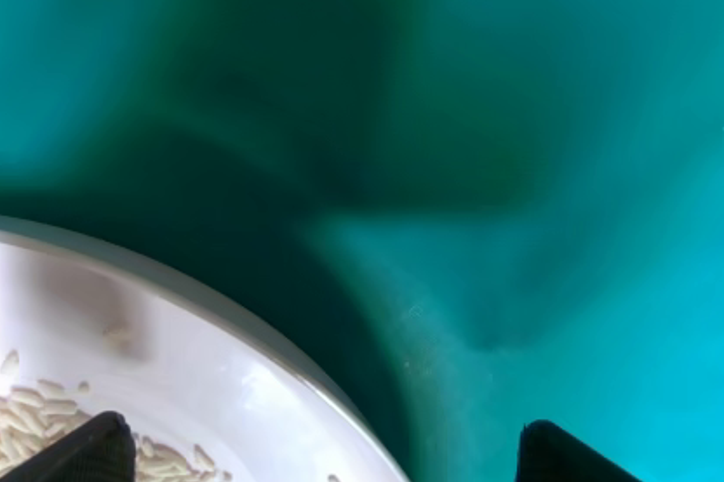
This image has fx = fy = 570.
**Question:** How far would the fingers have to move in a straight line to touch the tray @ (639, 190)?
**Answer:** ~7.0 centimetres

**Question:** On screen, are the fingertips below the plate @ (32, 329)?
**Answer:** yes

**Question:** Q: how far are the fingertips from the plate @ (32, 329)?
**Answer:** ~5.7 centimetres

